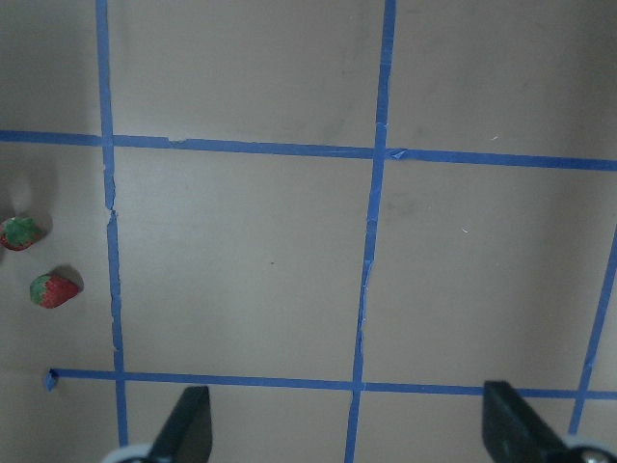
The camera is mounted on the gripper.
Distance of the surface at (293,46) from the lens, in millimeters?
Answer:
The camera is 379 millimeters from the surface at (293,46).
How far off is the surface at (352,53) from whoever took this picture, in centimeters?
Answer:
Estimated at 38.0 centimeters.
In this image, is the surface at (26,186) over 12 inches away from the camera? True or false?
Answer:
True.
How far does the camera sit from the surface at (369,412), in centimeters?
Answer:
Maybe 46.8 centimeters.
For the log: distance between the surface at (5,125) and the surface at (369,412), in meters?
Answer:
My estimate is 0.442 meters.
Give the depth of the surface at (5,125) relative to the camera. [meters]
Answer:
Roughly 0.393 meters.
